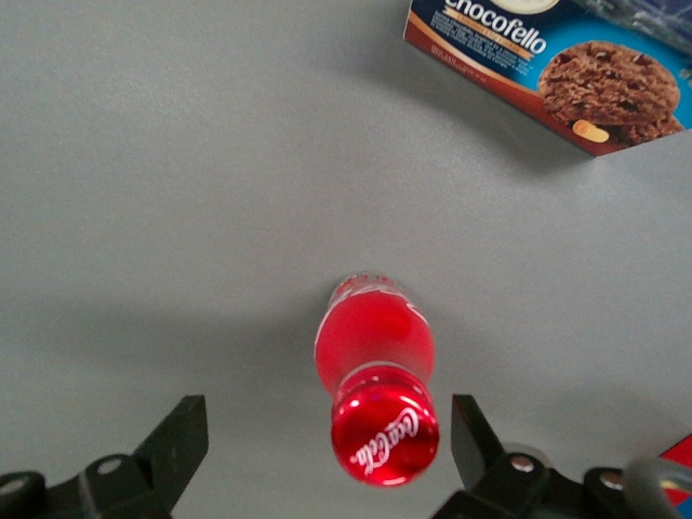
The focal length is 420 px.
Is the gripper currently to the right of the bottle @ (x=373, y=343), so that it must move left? No.
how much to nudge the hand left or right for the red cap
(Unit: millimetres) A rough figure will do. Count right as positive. 19
